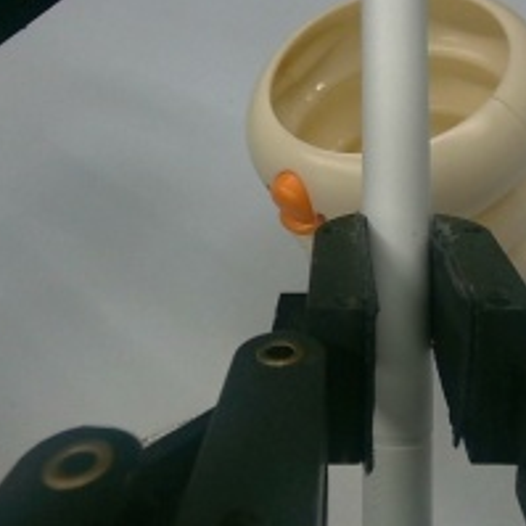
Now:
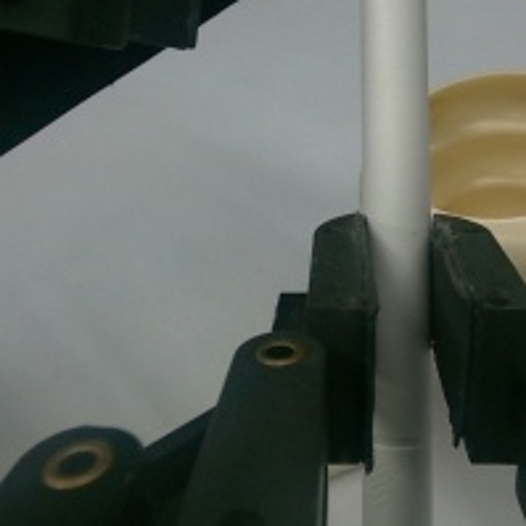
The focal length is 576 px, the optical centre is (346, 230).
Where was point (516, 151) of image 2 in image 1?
hidden
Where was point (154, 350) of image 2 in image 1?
[73, 307]
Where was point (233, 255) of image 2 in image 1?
[153, 203]
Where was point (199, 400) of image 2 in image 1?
[119, 355]
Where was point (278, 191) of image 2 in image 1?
[198, 132]
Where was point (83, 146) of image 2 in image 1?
out of view
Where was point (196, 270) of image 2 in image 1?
[115, 222]
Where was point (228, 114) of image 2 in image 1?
[147, 53]
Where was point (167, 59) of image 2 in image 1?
out of view
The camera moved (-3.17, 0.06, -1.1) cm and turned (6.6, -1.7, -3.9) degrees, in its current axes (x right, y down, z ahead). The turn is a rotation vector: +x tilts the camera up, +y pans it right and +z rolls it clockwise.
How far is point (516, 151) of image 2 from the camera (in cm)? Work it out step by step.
Same point in image 1: hidden, so can't triangulate
Depth by eye ~ 24.6 cm
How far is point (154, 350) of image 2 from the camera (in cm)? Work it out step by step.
Same point in image 1: (73, 307)
Lens distortion: small
Corrected for the turn = (73, 307) rotated by (-6.6, 1.7, 3.9) degrees = (81, 356)
Disparity in x = 81 - 154 = -73 px
Pixels from centre = 81 - 346 = -265 px
Depth = (focal length * move right - pixels from centre * move ahead) / disparity = (576 * (-3.17) - (-265) * (-1.1)) / (-73) = (-1825.92 - 291.5) / (-73) = -2117.42 / (-73) = 29.0 cm
